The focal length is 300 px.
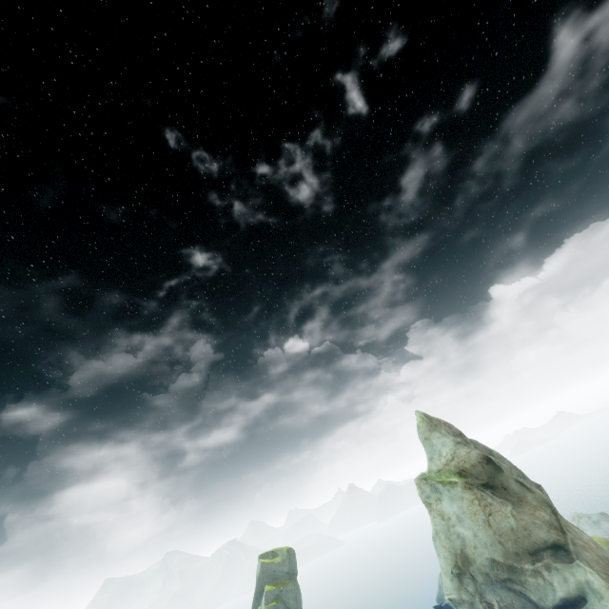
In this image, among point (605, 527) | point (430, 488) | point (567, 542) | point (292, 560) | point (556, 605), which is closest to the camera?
point (556, 605)

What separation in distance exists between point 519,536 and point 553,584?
11.6 feet

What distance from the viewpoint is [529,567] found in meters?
27.1

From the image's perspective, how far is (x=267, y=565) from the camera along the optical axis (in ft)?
174

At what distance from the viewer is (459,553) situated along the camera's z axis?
98.6 ft

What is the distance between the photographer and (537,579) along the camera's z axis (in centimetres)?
2662

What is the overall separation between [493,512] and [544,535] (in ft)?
13.4

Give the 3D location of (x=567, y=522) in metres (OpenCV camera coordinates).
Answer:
(25.31, 21.01, 29.30)

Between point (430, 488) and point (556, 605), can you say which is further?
point (430, 488)

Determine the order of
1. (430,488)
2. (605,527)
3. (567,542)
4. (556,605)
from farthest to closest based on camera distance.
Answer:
(605,527)
(430,488)
(567,542)
(556,605)

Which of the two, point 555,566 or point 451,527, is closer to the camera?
point 555,566

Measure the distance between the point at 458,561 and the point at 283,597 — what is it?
35.2m

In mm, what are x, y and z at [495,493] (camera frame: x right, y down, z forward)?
(19933, 19734, 31812)

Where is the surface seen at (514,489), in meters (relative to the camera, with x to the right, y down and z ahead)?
(21.81, 19.24, 31.66)

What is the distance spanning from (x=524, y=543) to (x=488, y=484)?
5321 mm

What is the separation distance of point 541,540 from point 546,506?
10.8ft

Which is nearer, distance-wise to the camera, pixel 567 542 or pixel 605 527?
pixel 567 542

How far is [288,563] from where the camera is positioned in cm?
5269

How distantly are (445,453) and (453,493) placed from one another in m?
4.14

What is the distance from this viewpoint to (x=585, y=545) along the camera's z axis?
2734 cm

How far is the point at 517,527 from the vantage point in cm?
2875

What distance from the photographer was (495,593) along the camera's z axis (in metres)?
27.9

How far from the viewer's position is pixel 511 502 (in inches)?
1200
